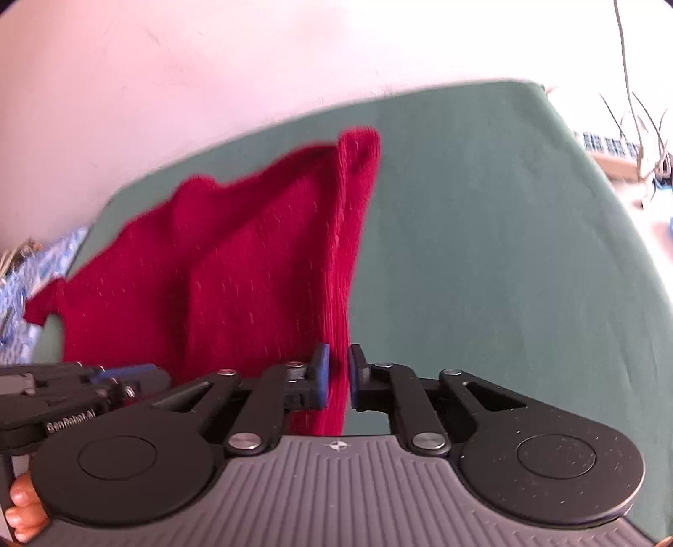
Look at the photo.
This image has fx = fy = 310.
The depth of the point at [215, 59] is 33.9 cm.
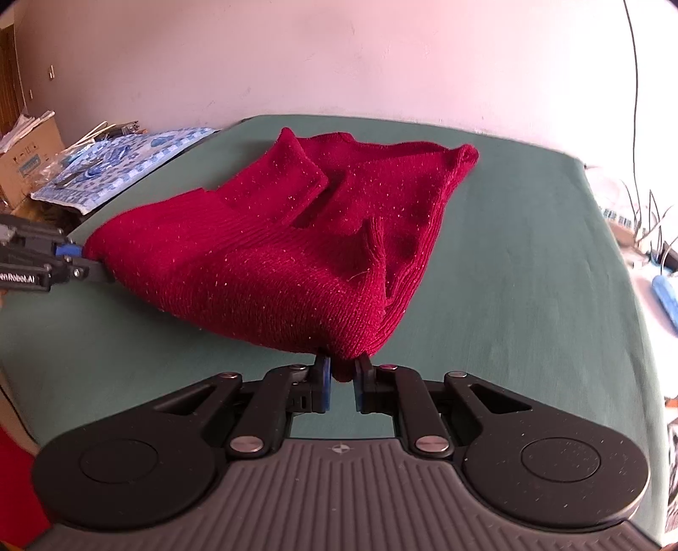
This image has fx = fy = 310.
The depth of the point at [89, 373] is 20.3 cm.
